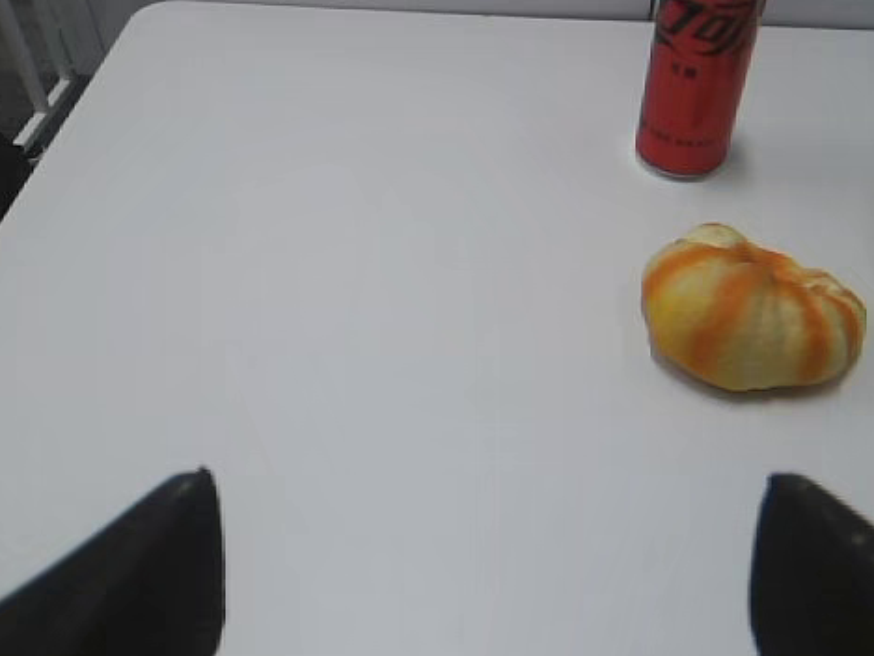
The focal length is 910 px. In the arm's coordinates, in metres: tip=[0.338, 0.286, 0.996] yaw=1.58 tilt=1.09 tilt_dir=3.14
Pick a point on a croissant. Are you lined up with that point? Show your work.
Croissant: at (751, 308)
Going straight down, the gripper lands: below the image
Gap right in the image: about 0.125 m
Gap up in the image: about 0.210 m
Image right, in the arm's axes = (cos(yaw), sin(yaw)) = (cos(1.58), sin(1.58)) = (-0.009, 1.000)
Image up, in the arm's axes = (-sin(yaw), cos(yaw)) = (-1.000, -0.009)
Move = gap right * image right + gap up * image up = 0.125 * (-0.009, 1.000) + 0.210 * (-1.000, -0.009) = (-0.211, 0.123) m
Target = tip + move = (0.338, 0.286) + (-0.211, 0.123) = (0.127, 0.409) m
Length of the move = sqrt((-0.211)^2 + 0.123^2) = 0.244 m
Lined up (within 0.02 m)? 0.244 >= 0.02, so no
